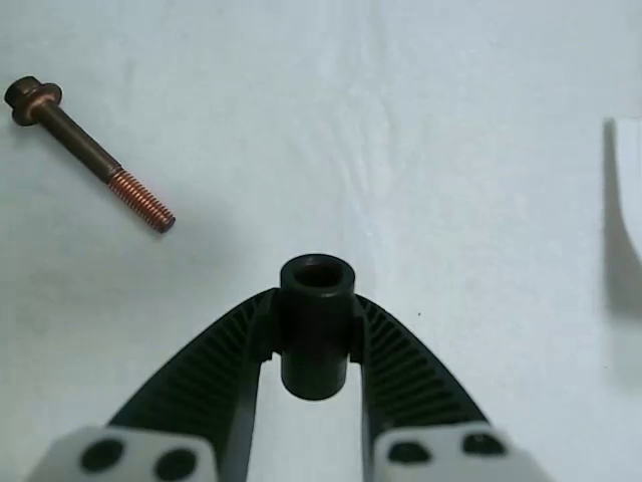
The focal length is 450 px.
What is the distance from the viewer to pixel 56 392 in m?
0.18

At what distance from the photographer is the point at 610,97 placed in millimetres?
204

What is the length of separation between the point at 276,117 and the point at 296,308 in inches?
3.99

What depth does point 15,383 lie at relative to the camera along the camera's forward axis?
17.6cm

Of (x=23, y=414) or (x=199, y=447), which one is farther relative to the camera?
(x=23, y=414)

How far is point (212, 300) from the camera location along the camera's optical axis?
7.27 inches

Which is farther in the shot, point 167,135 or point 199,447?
point 167,135

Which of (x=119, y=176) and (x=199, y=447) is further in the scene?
(x=119, y=176)

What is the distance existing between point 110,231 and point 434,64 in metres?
0.15

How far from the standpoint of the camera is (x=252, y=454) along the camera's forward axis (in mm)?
184

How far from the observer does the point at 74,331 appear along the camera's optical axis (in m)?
0.18

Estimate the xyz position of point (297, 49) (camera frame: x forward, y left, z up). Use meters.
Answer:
(0.191, 0.014, 0.081)

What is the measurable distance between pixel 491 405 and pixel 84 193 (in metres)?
0.19

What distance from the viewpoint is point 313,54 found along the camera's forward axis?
19.2 cm

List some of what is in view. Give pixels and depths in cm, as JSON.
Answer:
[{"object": "sleeve", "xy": [318, 341], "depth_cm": 11.9}]

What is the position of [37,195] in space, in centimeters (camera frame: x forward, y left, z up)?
(17.9, 11.6, 1.8)

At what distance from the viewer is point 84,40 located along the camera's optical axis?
0.600 ft

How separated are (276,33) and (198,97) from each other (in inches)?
1.68
